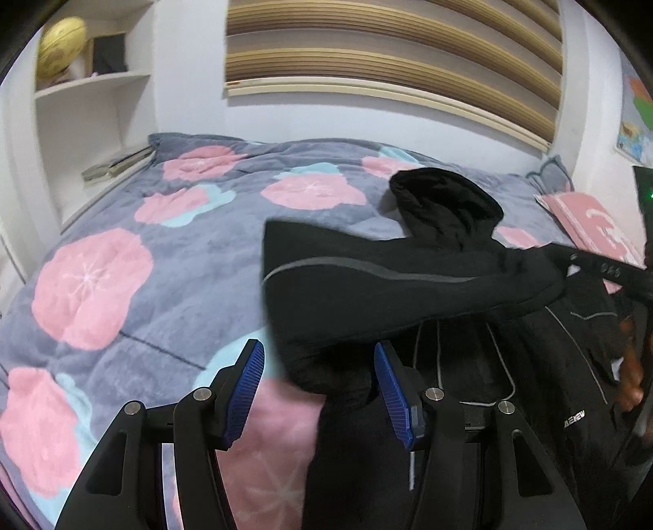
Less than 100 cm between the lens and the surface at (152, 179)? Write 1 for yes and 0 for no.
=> 1
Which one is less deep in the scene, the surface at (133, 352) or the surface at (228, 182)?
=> surface at (133, 352)
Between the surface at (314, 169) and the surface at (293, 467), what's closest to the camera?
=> surface at (293, 467)
